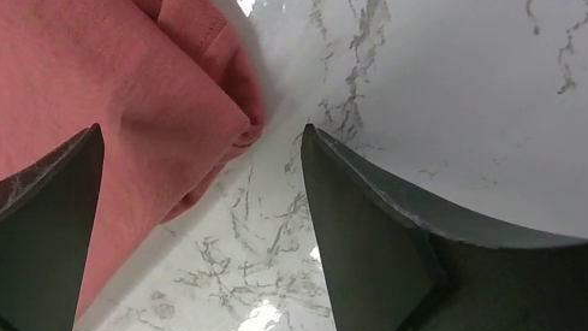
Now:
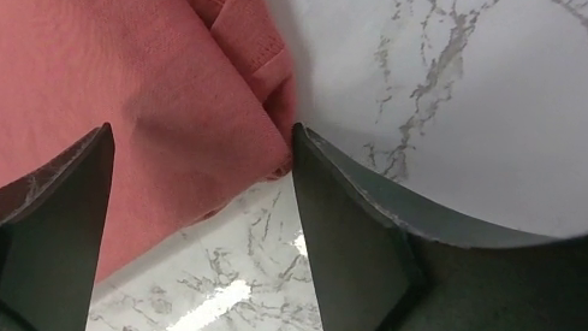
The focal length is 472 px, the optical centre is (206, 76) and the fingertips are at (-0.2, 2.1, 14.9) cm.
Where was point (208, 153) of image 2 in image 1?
[173, 137]
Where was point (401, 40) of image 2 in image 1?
out of view
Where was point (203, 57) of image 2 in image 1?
[153, 47]
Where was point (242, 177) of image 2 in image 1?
[207, 152]
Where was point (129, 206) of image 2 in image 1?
[110, 206]
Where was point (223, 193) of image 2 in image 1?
[193, 172]
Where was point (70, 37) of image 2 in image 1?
[27, 55]
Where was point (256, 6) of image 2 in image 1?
out of view
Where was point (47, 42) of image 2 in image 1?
[7, 65]
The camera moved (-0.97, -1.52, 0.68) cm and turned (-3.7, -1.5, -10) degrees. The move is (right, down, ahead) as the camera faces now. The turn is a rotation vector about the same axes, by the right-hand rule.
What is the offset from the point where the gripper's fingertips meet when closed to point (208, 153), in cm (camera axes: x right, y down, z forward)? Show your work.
In image 1: (173, 137)
Lens distortion: small
With the camera's turn undone = (173, 137) rotated by (3.7, 1.5, 10) degrees = (178, 101)
Disparity in y = 101 - 153 = -52 px
Pixels from centre = 101 - 76 = 25 px
Depth = (focal length * move down - pixels from centre * move ahead) / disparity = (472 * (-1.52) - 25 * 0.68) / (-52) = (-717.44 - 17) / (-52) = -734.44 / (-52) = 14.1 cm
Right of the camera = (x - centre x) * depth / focal length = (208 - 206) * 14.1 / 472 = 0.1 cm
Down from the camera = (y - centre y) * depth / focal length = (153 - 76) * 14.1 / 472 = 2.3 cm
Offset = (right, down, depth) - fingertips = (0.1, 2.3, 14.1) - (-0.2, 2.1, 14.9) = (0.3, 0.2, -0.8) cm
Between the fingers? yes
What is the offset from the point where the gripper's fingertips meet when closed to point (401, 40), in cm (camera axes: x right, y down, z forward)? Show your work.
In image 1: out of view, so can't triangulate
Depth by eye: about 13.2 cm
Right of the camera = (x - centre x) * depth / focal length = (401 - 206) * 13.2 / 472 = 5.5 cm
Down from the camera = (y - centre y) * depth / focal length = (40 - 76) * 13.2 / 472 = -1.0 cm
Offset = (right, down, depth) - fingertips = (5.5, -1.0, 13.2) - (-0.2, 2.1, 14.9) = (5.7, -3.1, -1.7) cm
Between the fingers? no
